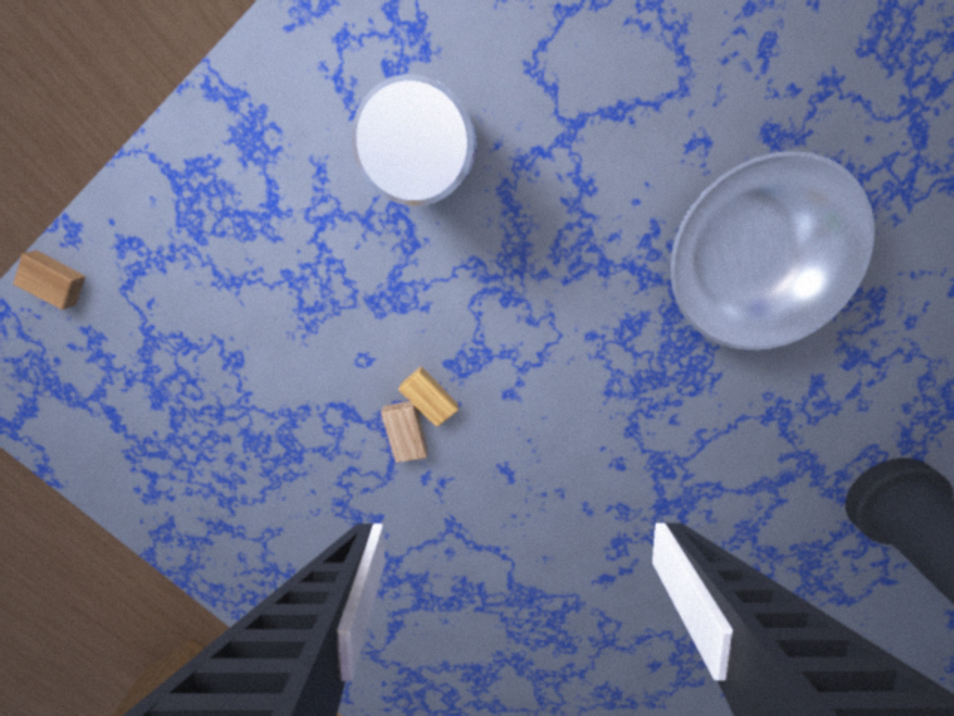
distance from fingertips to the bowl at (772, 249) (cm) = 41.6
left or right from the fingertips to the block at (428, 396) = left
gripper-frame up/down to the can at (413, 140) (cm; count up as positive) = +12.3
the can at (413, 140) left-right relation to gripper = left
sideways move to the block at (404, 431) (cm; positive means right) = -7.7
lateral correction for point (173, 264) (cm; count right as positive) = -27.2
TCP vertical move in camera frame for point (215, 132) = up
